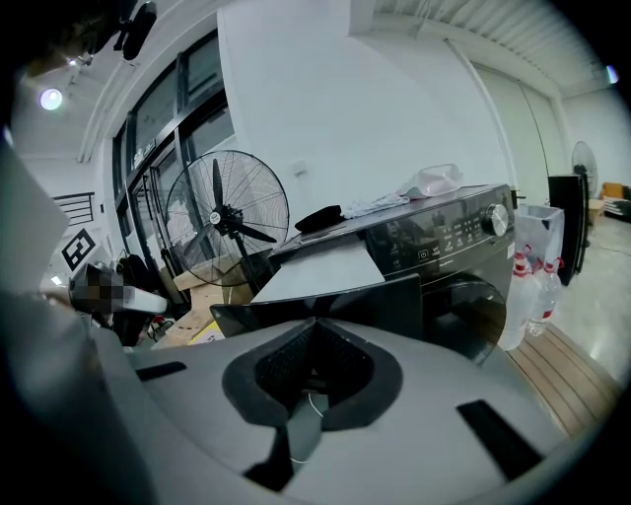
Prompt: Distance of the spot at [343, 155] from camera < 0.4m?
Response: no

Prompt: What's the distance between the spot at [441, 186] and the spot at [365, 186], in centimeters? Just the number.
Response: 64.9

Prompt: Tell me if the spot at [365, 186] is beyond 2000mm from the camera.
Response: no

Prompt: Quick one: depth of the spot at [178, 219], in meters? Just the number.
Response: 1.592

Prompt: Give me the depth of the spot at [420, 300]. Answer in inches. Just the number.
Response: 4.1

